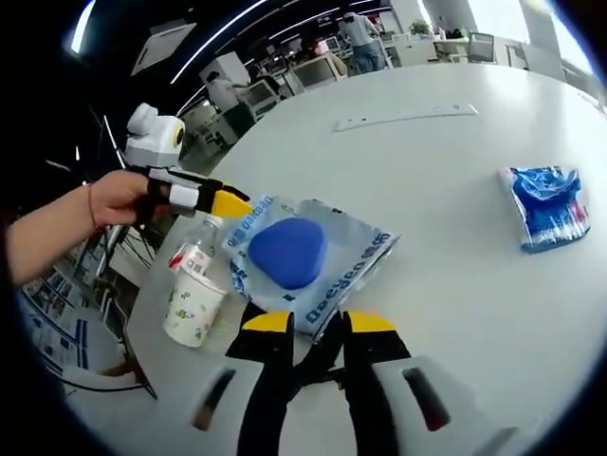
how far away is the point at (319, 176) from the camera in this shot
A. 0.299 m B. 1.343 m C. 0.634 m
A
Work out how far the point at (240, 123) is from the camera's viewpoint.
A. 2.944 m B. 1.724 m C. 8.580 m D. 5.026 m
A
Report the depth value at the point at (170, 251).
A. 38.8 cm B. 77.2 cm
A
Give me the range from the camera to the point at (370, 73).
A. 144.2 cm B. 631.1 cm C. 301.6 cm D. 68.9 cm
D
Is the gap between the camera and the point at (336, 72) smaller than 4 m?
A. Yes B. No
A
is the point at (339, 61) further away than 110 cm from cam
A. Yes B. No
A
